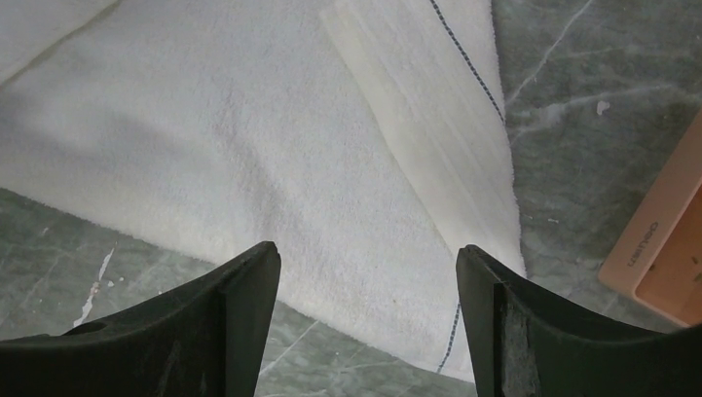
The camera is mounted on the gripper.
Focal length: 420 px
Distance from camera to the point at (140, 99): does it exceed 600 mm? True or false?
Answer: false
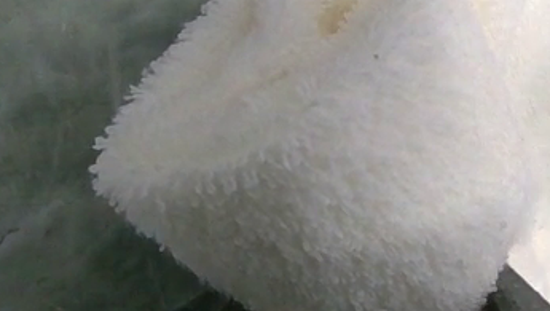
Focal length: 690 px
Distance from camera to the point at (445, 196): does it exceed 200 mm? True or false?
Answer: false
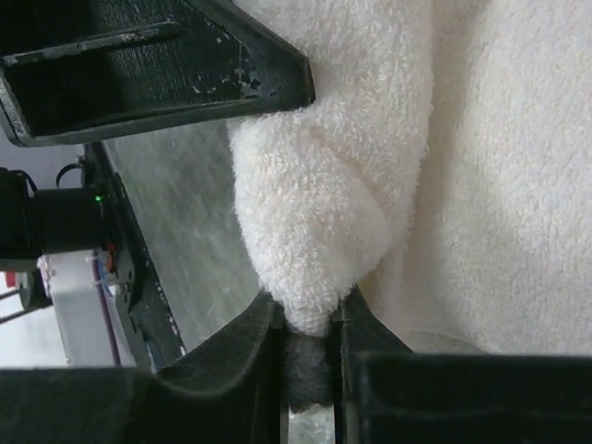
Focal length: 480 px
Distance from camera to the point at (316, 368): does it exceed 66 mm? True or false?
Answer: true
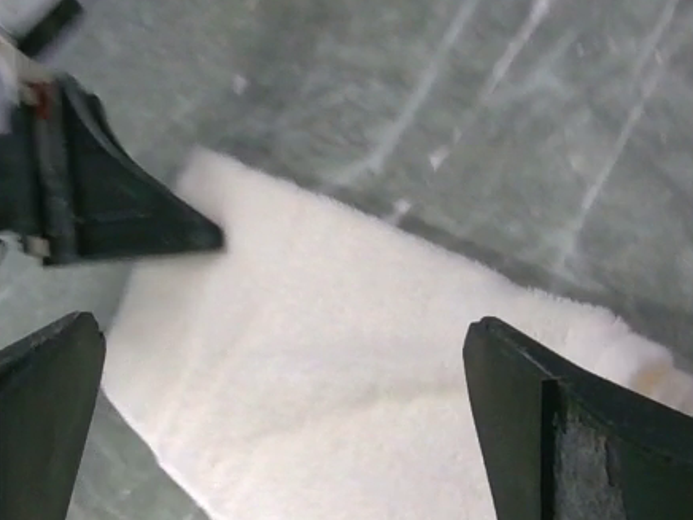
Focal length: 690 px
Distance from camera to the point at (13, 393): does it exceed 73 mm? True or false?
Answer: true
